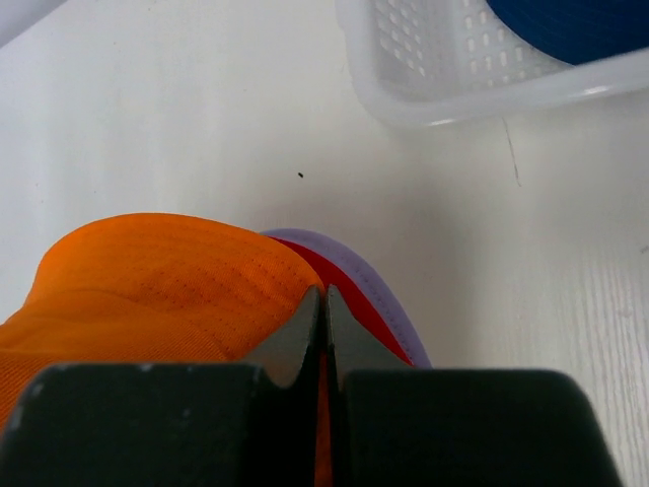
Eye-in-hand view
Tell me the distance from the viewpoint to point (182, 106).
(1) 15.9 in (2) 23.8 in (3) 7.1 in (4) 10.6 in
(1)
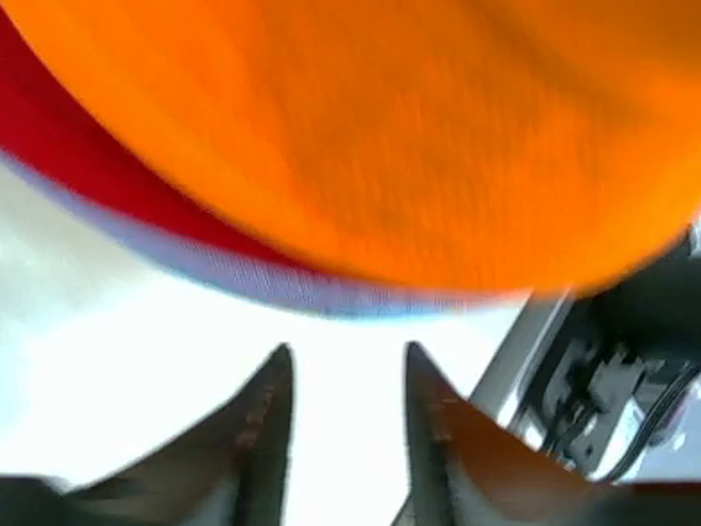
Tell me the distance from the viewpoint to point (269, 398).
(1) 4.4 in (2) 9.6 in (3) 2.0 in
(1)
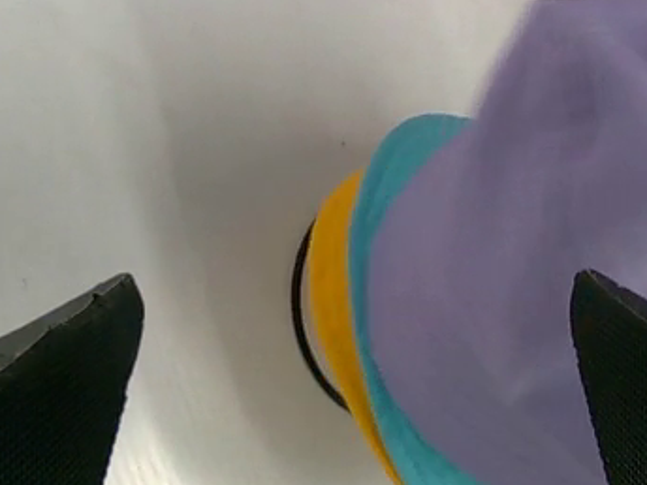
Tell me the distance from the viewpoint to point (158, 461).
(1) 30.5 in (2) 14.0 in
(2)
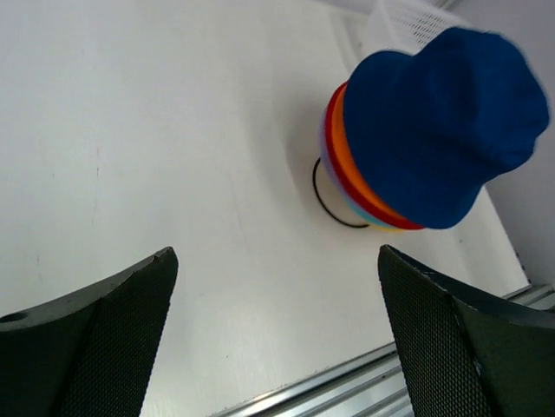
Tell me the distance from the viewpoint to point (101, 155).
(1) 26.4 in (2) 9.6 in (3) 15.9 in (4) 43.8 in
(3)
